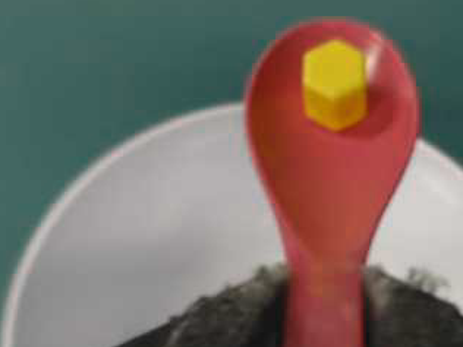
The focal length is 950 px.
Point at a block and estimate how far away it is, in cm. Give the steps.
Location: (334, 84)
Opposite edges: (302, 85), (368, 85)
Size in the image = 368 − 302 = 66 px
Physical size ≈ 1.2 cm
Depth = focal length × physical size ÷ size in the image = 950 × 1.2 ÷ 66 = 17.3 cm
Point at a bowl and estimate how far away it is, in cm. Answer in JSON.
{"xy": [142, 252], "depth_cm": 30.9}
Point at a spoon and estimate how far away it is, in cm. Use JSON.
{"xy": [333, 179], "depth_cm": 16.8}
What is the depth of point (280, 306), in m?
0.146
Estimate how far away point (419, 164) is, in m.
0.301
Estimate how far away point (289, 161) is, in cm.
17.0
